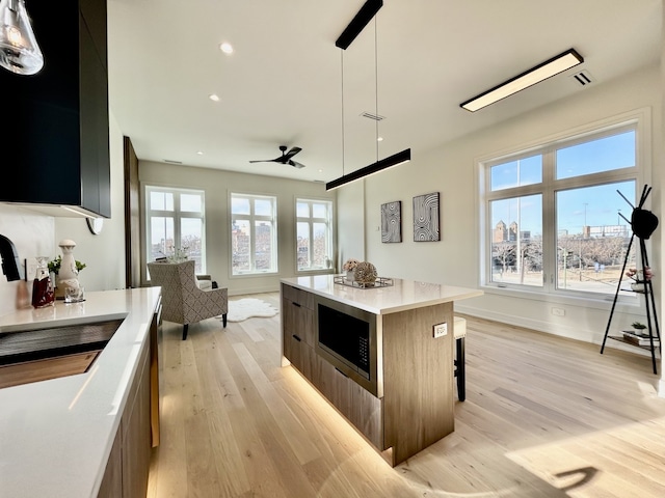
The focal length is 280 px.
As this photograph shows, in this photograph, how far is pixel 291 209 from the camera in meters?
7.31

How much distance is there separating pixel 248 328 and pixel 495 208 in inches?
166

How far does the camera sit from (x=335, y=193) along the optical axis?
796 centimetres

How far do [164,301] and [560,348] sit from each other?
4.88 metres

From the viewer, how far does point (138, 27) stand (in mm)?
2225

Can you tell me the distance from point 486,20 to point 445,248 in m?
3.39

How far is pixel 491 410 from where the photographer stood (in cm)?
206

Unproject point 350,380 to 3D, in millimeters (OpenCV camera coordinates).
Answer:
(117, 845, 1778)

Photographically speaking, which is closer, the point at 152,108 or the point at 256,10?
the point at 256,10

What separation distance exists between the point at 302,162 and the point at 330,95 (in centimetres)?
264

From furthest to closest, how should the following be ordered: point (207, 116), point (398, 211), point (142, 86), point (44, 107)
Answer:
point (398, 211), point (207, 116), point (142, 86), point (44, 107)

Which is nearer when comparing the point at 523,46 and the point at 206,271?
the point at 523,46

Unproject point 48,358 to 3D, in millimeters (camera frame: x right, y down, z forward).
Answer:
(-1041, 402, 1014)

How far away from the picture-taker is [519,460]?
1.59m

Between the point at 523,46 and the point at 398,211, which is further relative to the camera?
the point at 398,211

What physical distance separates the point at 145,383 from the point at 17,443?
35.7 inches

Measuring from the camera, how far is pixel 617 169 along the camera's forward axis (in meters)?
3.13

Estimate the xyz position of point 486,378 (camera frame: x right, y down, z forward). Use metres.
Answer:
(1.41, 1.18, 2.53)

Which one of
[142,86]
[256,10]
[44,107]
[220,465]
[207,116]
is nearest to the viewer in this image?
[44,107]

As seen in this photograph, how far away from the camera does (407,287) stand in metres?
2.10

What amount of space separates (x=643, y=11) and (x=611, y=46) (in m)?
0.40

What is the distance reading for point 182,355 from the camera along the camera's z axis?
3.12 metres

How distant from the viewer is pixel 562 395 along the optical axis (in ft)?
7.31
